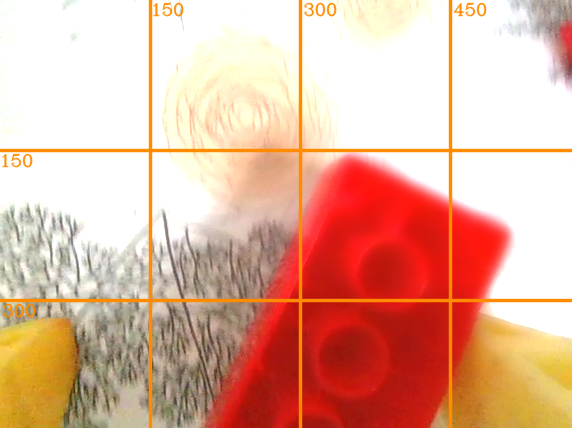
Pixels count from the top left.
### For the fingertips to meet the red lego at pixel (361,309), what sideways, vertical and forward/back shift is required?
right by 18 mm, up by 20 mm, back by 14 mm

